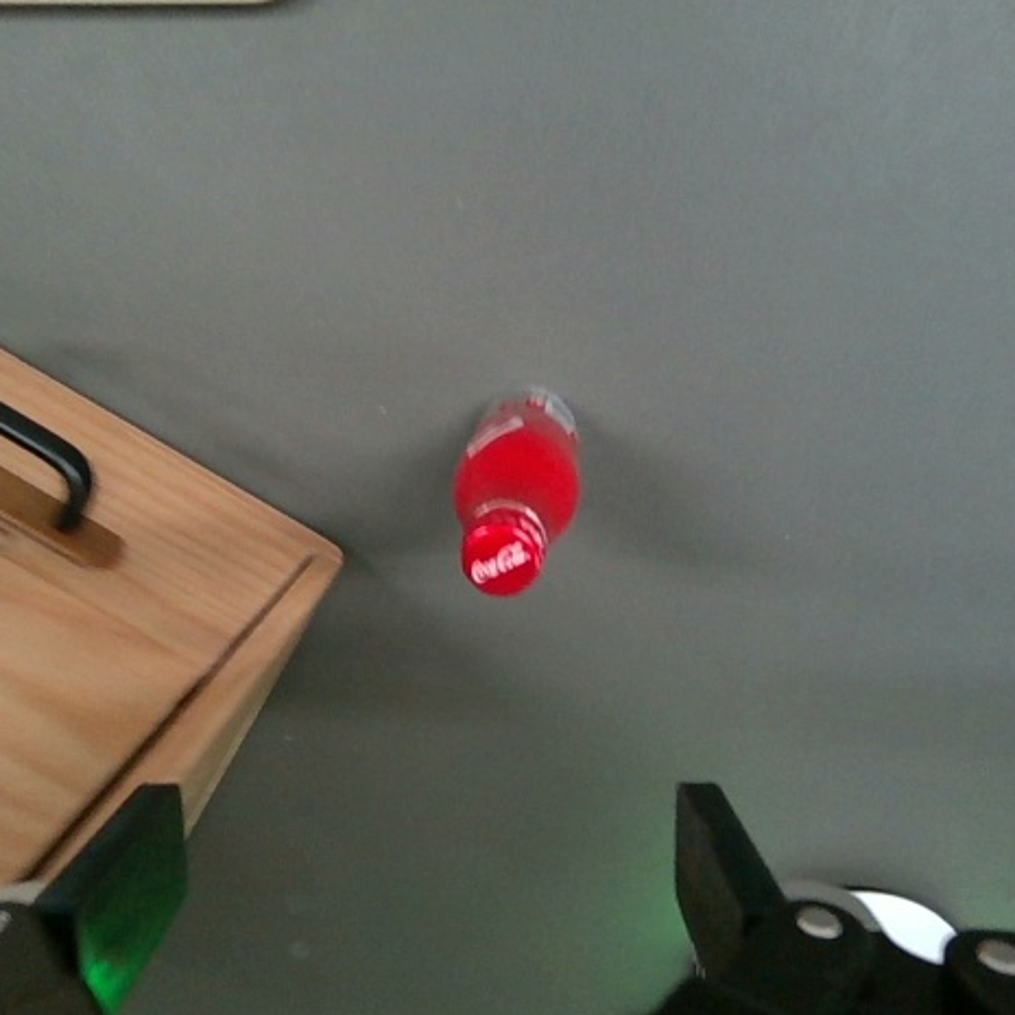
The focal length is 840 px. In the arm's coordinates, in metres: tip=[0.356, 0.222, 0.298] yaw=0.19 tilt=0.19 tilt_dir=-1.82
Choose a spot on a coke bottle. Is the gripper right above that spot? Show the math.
Coke bottle: pixel (516, 500)
Going straight down, the gripper lands at: (477, 556)
Gap right in the picture ≈ 0.012 m
Gap up in the picture ≈ 0.009 m
Picture right, in the arm's axes = (cos(yaw), sin(yaw)) = (cos(0.19), sin(0.19)) = (0.982, 0.189)
Picture up, in the arm's axes = (-sin(yaw), cos(yaw)) = (-0.189, 0.982)
Move = gap right × picture right + gap up × picture up = 0.012 × (0.982, 0.189) + 0.009 × (-0.189, 0.982) = (0.010, 0.011) m
Target = tip + move = (0.356, 0.222) + (0.010, 0.011) = (0.366, 0.233) m
Length of the move = √(0.010² + 0.011²) = 0.015 m
Lined up (within 0.02 m)? 0.015 < 0.02, so yes
